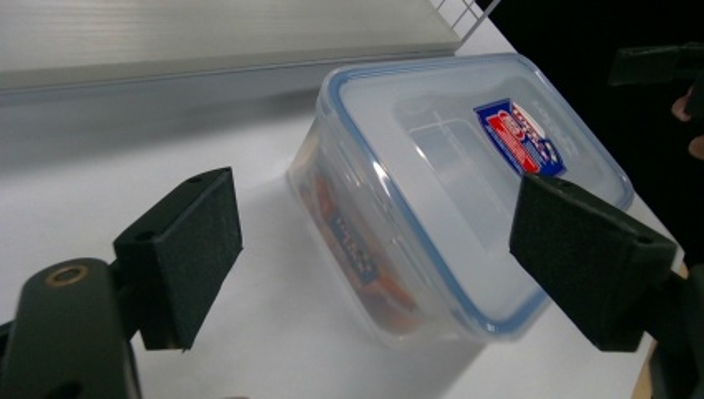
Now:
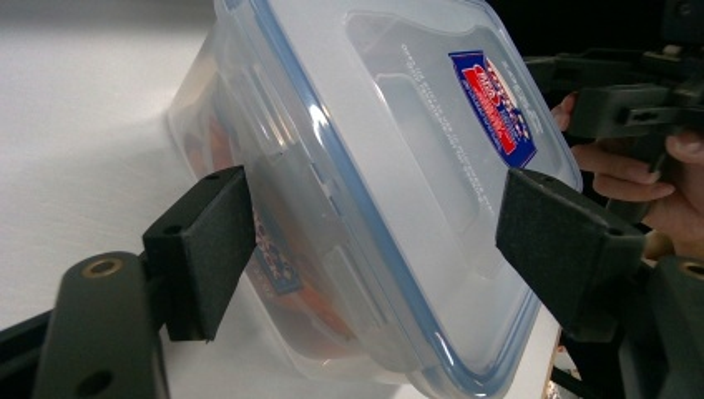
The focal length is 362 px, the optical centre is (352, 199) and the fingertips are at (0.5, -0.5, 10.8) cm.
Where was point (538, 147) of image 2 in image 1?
[570, 166]
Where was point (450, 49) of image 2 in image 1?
[476, 104]
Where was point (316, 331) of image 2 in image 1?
[391, 307]
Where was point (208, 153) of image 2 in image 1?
[315, 195]
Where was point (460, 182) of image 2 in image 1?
[484, 197]
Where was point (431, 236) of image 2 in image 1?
[459, 233]
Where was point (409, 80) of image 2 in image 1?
[440, 135]
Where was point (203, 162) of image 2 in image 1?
[312, 200]
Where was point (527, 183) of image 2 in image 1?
[544, 188]
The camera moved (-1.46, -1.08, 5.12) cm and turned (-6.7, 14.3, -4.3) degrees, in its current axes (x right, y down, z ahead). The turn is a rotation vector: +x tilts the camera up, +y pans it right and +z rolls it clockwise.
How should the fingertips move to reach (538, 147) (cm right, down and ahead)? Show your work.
Same point in image 1: (570, 166)
Lens distortion: small
Corrected for the turn = (570, 166) rotated by (6.7, -14.3, 4.3) degrees = (466, 140)
Disparity in x = 466 - 538 = -72 px
Pixels from centre = 466 - 352 = 114 px
Depth = (focal length · move right - pixels from centre · move ahead) / disparity = (362 · (-1.46) - 114 · 5.12) / (-72) = (-528.52 - 583.68) / (-72) = -1112.2 / (-72) = 15.4 cm
Right of the camera = (x - centre x) · depth / focal length = (538 - 352) · 15.4 / 362 = 7.9 cm
Down from the camera = (y - centre y) · depth / focal length = (147 - 199) · 15.4 / 362 = -2.2 cm
Offset = (right, down, depth) - fingertips = (7.9, -2.2, 15.4) - (0.5, -0.5, 10.8) = (7.4, -1.7, 4.6) cm
If I closed now, would that point be between the fingertips? no
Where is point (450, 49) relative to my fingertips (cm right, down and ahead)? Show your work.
Same point in image 1: (476, 104)
Lens distortion: small
Corrected for the turn = (476, 104) rotated by (6.7, -14.3, 4.3) degrees = (392, 70)
Disparity in x = 392 - 450 = -58 px
Pixels from centre = 392 - 352 = 40 px
Depth = (focal length · move right - pixels from centre · move ahead) / disparity = (362 · (-1.46) - 40 · 5.12) / (-58) = (-528.52 - 204.8) / (-58) = -733.32 / (-58) = 12.6 cm
Right of the camera = (x - centre x) · depth / focal length = (450 - 352) · 12.6 / 362 = 3.4 cm
Down from the camera = (y - centre y) · depth / focal length = (49 - 199) · 12.6 / 362 = -5.2 cm
Offset = (right, down, depth) - fingertips = (3.4, -5.2, 12.6) - (0.5, -0.5, 10.8) = (2.9, -4.7, 1.8) cm
If I closed now, would that point be between the fingertips? no
